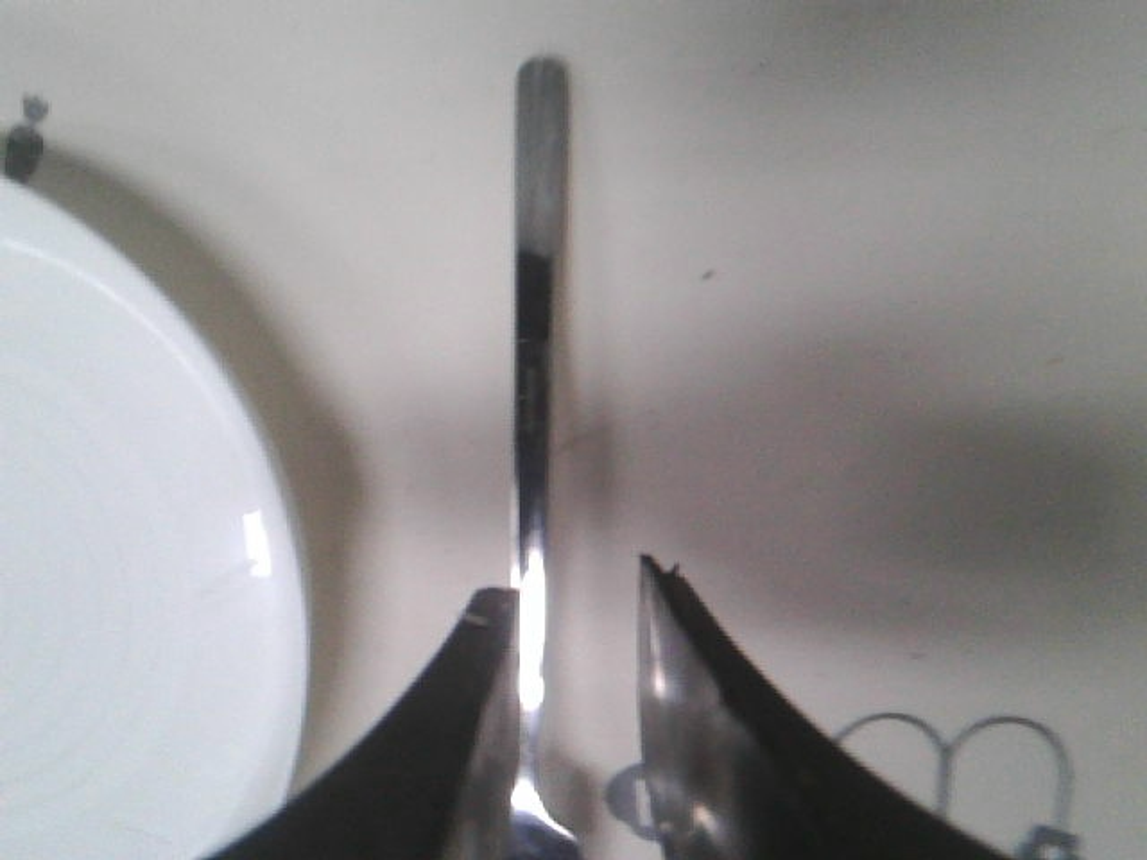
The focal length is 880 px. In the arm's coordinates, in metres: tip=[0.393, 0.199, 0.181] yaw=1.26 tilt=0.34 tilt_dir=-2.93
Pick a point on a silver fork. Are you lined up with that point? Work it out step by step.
Silver fork: pixel (531, 466)
Going straight down, the gripper lands at: (640, 551)
Gap right in the picture ≈ -0.020 m
Gap up in the picture ≈ 0.018 m
Picture right, in the arm's axes = (cos(yaw), sin(yaw)) = (cos(1.26), sin(1.26)) = (0.306, 0.952)
Picture up, in the arm's axes = (-sin(yaw), cos(yaw)) = (-0.952, 0.306)
Move = gap right * picture right + gap up * picture up = -0.020 * (0.306, 0.952) + 0.018 * (-0.952, 0.306) = (-0.023, -0.014) m
Target = tip + move = (0.393, 0.199) + (-0.023, -0.014) = (0.370, 0.185) m
Distance to move = sqrt((-0.023)^2 + (-0.014)^2) = 0.027 m
Lined up (within 0.02 m)? 0.027 >= 0.02, so no
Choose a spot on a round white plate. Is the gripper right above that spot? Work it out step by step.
Round white plate: pixel (153, 619)
Going straight down, the gripper lands at: (640, 551)
Gap right in the picture ≈ -0.101 m
Gap up in the picture ≈ -0.012 m
Picture right, in the arm's axes = (cos(yaw), sin(yaw)) = (cos(1.26), sin(1.26)) = (0.306, 0.952)
Picture up, in the arm's axes = (-sin(yaw), cos(yaw)) = (-0.952, 0.306)
Move = gap right * picture right + gap up * picture up = -0.101 * (0.306, 0.952) + (-0.012) * (-0.952, 0.306) = (-0.019, -0.100) m
Target = tip + move = (0.393, 0.199) + (-0.019, -0.100) = (0.374, 0.099) m
Distance to move = sqrt((-0.019)^2 + (-0.100)^2) = 0.102 m
Lined up (within 0.02 m)? 0.102 >= 0.02, so no
